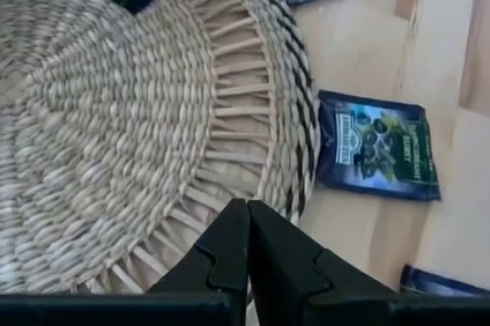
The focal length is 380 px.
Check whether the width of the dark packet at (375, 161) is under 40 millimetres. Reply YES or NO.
NO.
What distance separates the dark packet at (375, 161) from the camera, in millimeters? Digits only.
230
